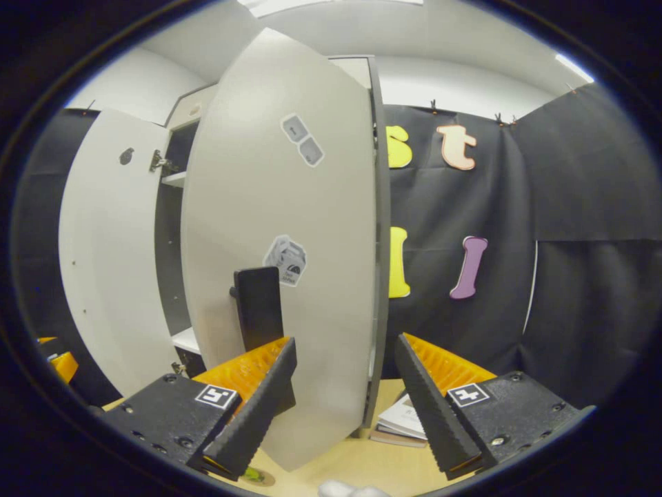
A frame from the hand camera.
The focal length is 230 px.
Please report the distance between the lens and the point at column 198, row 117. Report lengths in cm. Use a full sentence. From where the picture was taken, the point at column 198, row 117 is about 35.9 centimeters away.
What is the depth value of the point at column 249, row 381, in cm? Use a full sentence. In camera coordinates, the point at column 249, row 381 has a depth of 8.5 centimeters.
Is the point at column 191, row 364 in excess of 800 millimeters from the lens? No.
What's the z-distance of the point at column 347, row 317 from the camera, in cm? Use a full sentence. The depth of the point at column 347, row 317 is 29.7 centimeters.
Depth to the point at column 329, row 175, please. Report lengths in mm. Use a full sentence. The distance from the camera to the point at column 329, row 175 is 274 millimeters.
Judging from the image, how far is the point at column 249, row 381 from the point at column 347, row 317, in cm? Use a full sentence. In the real scene, the point at column 249, row 381 and the point at column 347, row 317 are separated by 22.4 centimeters, point to point.
